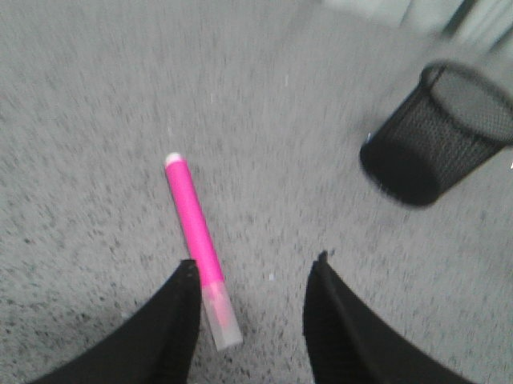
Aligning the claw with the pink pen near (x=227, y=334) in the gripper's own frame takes 1.5 cm left and 9.0 cm down.
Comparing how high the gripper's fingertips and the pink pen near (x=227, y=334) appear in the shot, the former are higher.
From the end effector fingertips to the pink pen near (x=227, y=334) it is 12.2 cm.
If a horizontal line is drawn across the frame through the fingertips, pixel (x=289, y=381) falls below it.
